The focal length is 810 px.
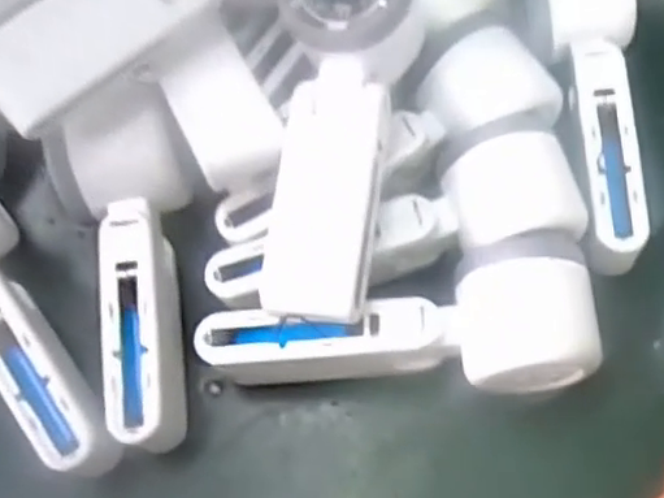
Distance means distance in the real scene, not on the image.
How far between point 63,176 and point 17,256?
0.056 m

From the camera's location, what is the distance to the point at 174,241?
0.399 meters

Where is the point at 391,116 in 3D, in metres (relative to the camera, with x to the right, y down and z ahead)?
(0.027, -0.059, 0.367)

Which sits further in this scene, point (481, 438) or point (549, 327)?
point (481, 438)

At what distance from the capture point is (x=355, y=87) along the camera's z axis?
13.58 inches

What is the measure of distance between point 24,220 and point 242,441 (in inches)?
6.17

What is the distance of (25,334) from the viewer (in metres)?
0.351

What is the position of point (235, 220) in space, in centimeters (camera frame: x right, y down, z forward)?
(-4.2, -1.2, 36.8)

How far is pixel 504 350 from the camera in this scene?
12.95 inches

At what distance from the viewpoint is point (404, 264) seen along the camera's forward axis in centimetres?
36.7

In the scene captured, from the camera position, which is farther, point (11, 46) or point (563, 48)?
point (563, 48)

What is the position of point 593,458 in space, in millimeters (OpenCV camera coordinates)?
(117, 94, 349)

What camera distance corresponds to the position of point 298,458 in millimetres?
363

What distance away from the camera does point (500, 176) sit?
0.357 m

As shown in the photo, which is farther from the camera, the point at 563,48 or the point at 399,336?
the point at 563,48

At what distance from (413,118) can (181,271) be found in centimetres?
13.2

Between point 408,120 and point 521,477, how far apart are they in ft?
0.558

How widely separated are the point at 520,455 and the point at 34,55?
267 millimetres

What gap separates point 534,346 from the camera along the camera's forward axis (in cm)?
32.6

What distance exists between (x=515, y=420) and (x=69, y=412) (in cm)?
19.1

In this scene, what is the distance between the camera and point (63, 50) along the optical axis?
352 millimetres
